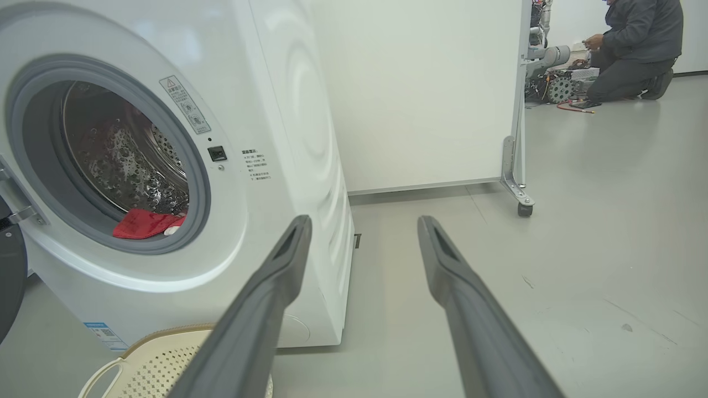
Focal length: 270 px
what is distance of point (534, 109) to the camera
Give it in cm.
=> ~213.7 cm
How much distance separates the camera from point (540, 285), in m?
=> ~0.660 m
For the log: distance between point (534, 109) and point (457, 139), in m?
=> ~1.735 m
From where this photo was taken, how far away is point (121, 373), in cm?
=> ~48.0 cm
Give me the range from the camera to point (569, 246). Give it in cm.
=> ~75.5 cm
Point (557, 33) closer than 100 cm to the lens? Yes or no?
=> No
